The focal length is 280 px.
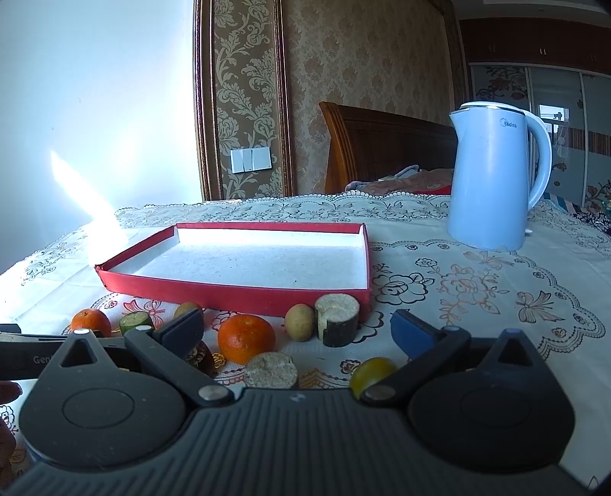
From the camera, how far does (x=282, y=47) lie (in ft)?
3.311

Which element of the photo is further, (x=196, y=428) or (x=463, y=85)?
(x=463, y=85)

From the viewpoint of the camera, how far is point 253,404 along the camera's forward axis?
0.052m

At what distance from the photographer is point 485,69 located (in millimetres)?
2445

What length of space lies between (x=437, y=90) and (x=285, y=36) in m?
1.665

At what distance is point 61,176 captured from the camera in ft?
2.290

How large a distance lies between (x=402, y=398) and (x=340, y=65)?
5.252ft

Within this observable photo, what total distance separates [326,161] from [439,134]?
1.303 meters

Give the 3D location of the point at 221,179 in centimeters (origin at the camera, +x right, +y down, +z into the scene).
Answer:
(-27.6, -23.1, 101.2)

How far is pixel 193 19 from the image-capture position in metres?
0.760

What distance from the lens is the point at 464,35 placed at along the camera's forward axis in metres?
2.377

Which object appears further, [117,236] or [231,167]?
[231,167]

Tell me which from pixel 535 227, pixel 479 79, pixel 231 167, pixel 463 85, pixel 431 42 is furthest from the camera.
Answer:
pixel 479 79

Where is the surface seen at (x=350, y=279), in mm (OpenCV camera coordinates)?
(61, 43, 317)

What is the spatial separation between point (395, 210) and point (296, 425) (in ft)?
1.983

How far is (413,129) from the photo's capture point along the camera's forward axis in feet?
5.713

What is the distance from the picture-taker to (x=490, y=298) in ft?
0.830
